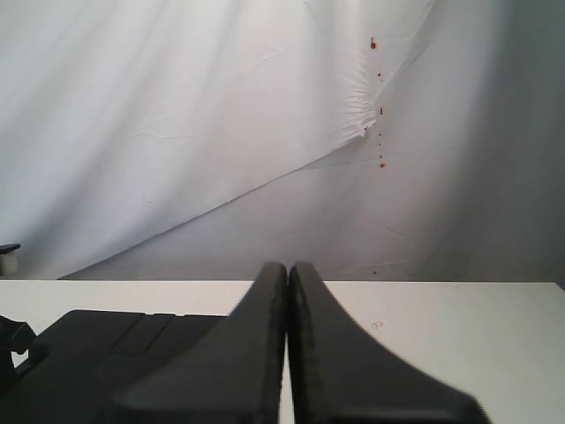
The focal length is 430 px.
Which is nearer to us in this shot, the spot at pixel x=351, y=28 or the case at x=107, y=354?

the case at x=107, y=354

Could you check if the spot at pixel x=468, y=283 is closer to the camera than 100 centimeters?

yes

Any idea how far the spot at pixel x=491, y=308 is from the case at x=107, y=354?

~50.3 centimeters

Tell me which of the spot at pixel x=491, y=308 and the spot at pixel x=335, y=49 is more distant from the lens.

the spot at pixel x=335, y=49

